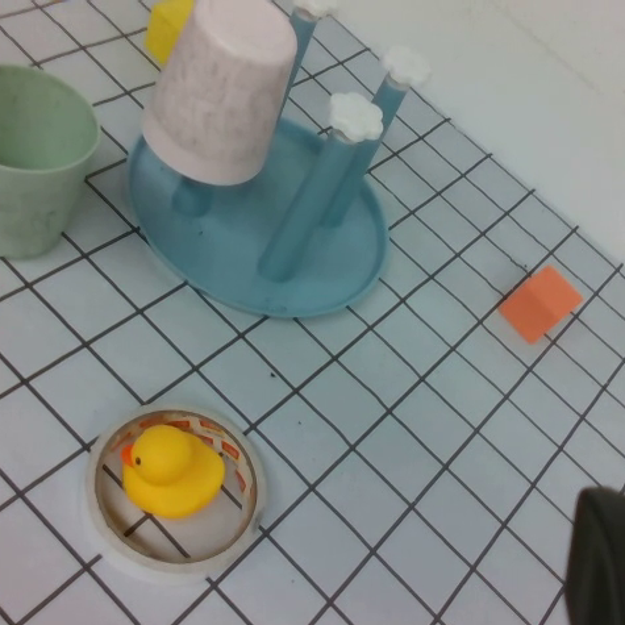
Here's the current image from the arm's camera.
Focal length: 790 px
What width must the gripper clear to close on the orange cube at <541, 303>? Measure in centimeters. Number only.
5.0

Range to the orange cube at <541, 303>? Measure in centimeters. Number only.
55.3

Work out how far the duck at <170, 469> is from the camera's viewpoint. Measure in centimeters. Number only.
37.7

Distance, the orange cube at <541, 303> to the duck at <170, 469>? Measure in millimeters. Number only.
299

